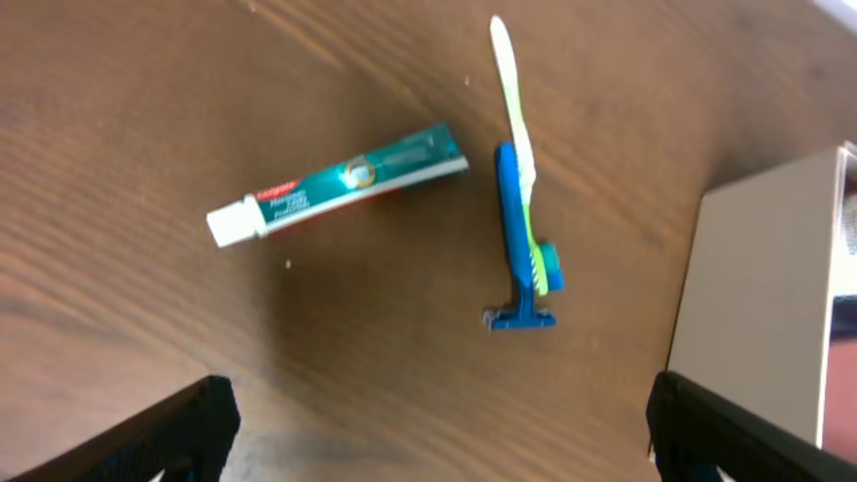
Question: Approach-axis distance from fingertips to the toothpaste tube at pixel <423, 158>, please. In mm, please. Format: JSON
Answer: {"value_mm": 173}

Question: How far do I shift left or right to line up with the toothpaste tube at pixel <423, 158>? In mm, please. Format: JSON Count right as positive.
Answer: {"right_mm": -5}

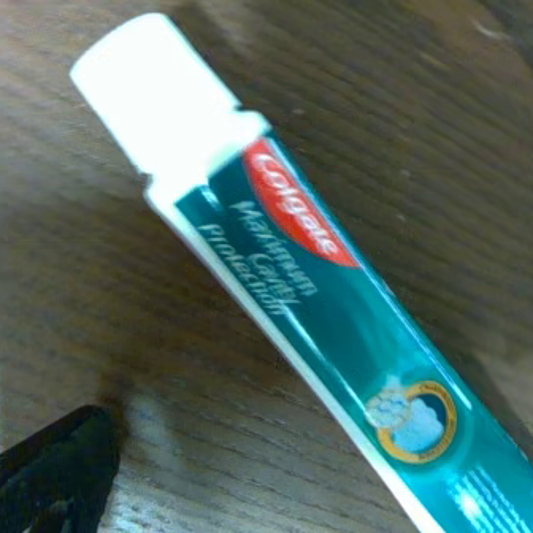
Question: How far do I shift left or right to line up with the toothpaste tube at pixel <233, 197>? In mm, please. Format: JSON Count right as positive.
Answer: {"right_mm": -11}

